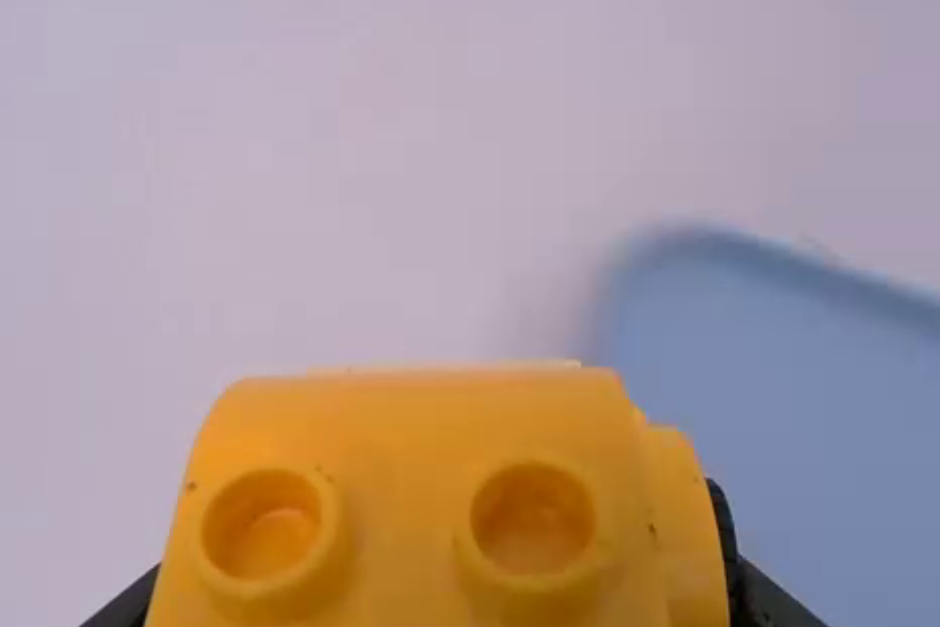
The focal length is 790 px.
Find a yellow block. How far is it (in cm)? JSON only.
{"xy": [438, 575], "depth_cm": 6.2}
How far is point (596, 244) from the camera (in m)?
0.235
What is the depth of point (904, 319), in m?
0.231
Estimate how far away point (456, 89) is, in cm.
26.2
